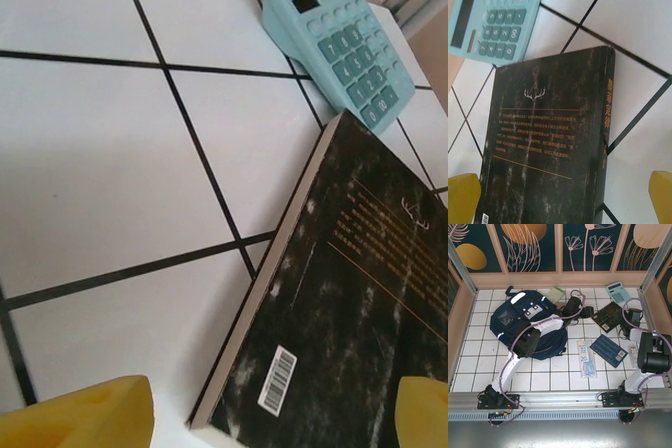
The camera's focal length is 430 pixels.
How far is the black book near <369, 324> from where the picture was taken?
A. 20.1 centimetres
B. 87.8 centimetres
C. 42.0 centimetres
=> A.
Is distance camera to the light-blue calculator near <342, 40> smaller than 20 centimetres?
A. No
B. Yes
=> A.
Report the depth value at the point at <356, 56>.
A. 51.0 centimetres
B. 29.9 centimetres
=> B.
